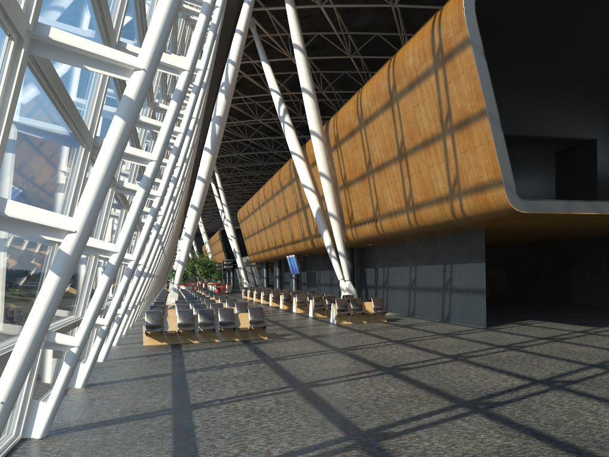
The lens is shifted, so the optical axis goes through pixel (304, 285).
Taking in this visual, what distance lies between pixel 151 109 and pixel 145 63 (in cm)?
846

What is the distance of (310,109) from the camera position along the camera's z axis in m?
20.9

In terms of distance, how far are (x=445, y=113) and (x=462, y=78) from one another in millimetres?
1139

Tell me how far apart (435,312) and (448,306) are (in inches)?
38.2

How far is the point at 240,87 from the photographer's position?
42.3 meters

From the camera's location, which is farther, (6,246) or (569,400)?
(569,400)

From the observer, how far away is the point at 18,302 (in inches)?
184

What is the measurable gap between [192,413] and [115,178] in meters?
4.14

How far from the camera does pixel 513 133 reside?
18.7 metres

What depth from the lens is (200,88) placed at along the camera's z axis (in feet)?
28.8

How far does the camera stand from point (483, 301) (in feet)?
52.9

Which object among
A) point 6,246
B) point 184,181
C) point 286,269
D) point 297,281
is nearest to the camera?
point 6,246

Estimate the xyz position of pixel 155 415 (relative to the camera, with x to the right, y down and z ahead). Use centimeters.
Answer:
(-188, 163, 661)

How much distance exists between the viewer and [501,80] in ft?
60.3

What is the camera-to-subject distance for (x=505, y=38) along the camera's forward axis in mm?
14840

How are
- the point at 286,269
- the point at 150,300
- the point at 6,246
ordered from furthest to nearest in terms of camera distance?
the point at 286,269, the point at 150,300, the point at 6,246

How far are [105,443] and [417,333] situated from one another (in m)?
10.7

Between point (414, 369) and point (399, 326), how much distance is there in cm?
775

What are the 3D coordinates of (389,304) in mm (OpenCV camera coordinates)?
(3730, 832, 23077)

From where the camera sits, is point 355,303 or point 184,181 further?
point 355,303

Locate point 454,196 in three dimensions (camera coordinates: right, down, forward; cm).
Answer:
(398, -238, 1397)

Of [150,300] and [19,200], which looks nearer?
[19,200]

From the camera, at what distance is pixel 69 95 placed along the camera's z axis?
4.44 metres
